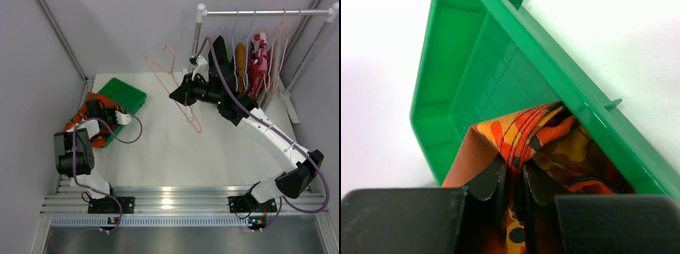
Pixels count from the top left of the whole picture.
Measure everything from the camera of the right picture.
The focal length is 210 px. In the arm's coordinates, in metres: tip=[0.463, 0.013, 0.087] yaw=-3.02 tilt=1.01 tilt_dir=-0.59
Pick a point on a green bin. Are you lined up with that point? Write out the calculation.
Green bin: pixel (473, 80)
Going straight down, the gripper lands at: (568, 135)
Error right in the image ≈ -0.153 m
Error up in the image ≈ 0.043 m
Image right, in the arm's axes = (cos(yaw), sin(yaw)) = (cos(-3.02), sin(-3.02)) = (-0.993, -0.121)
Image up, in the arm's axes = (-sin(yaw), cos(yaw)) = (0.121, -0.993)
Move = error right × image right + error up × image up = -0.153 × (-0.993, -0.121) + 0.043 × (0.121, -0.993) = (0.157, -0.024) m
Goal = tip + move = (0.463, 0.013) + (0.157, -0.024) = (0.620, -0.011) m
Length of the move = √(0.157² + (-0.024)²) = 0.159 m
Lined up (within 0.02 m)? 0.159 ≥ 0.02, so no
